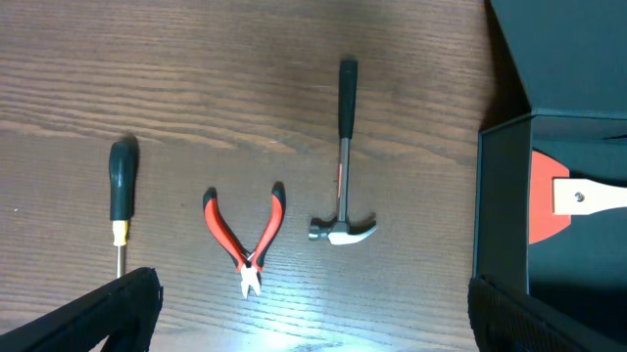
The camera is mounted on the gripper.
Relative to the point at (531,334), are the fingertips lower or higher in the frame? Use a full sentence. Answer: The fingertips are higher in the frame.
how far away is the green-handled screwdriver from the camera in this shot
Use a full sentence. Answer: The distance between the lens and the green-handled screwdriver is 11.9 inches.
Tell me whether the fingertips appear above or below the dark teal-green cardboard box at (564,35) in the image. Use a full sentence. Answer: The fingertips appear below the dark teal-green cardboard box at (564,35) in the image.
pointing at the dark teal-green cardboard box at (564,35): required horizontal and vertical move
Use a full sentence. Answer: The end effector points straight at the dark teal-green cardboard box after shifting 9.0 inches to the right and 2.4 inches up.
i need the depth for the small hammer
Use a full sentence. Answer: Looking through the camera, the small hammer is about 12.0 inches away.
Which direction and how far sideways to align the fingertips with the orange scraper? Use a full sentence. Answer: The arm's lateral step to align the jaws with the orange scraper is 9.1 inches to the right.
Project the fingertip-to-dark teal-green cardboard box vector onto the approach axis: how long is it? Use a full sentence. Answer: Looking down the gripper's axis, the fingertips are behind the dark teal-green cardboard box by 9.6 inches.
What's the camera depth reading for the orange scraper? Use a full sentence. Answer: As far as I can tell, the orange scraper is 11.5 inches from the camera.
